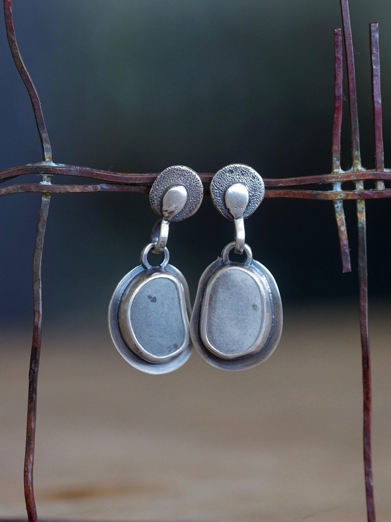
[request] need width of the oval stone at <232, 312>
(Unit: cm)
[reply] 1.1 cm.
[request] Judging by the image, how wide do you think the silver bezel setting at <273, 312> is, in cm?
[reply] 1.7 cm.
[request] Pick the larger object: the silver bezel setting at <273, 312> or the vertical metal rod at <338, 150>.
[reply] The vertical metal rod.
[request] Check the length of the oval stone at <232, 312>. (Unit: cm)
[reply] 1.7 cm.
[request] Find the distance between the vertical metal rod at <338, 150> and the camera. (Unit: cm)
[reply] 16.7 cm.
